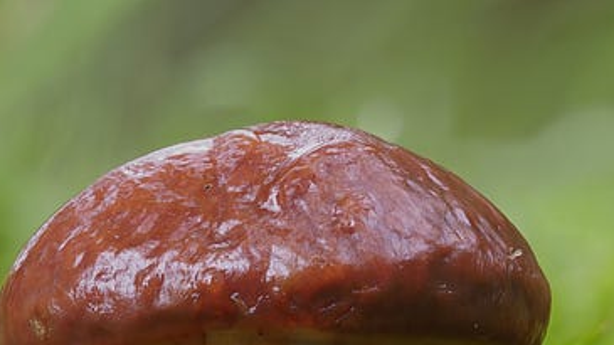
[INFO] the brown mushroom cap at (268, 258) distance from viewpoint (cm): 15.4
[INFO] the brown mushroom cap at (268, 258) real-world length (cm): 4.9
